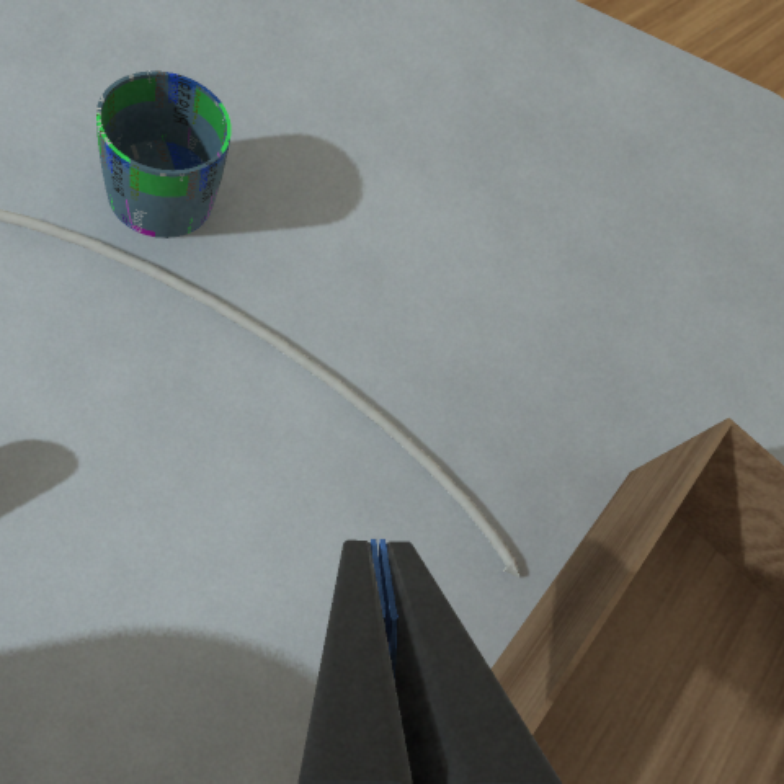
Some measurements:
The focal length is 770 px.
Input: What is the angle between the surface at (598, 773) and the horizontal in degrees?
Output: 0°
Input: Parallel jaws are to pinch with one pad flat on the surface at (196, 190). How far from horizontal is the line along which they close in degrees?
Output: 2°
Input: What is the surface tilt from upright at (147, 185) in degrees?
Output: 1°
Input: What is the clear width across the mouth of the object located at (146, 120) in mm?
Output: 37 millimetres
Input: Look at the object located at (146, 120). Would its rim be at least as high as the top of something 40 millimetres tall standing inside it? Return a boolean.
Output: false
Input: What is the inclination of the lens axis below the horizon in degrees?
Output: 60°
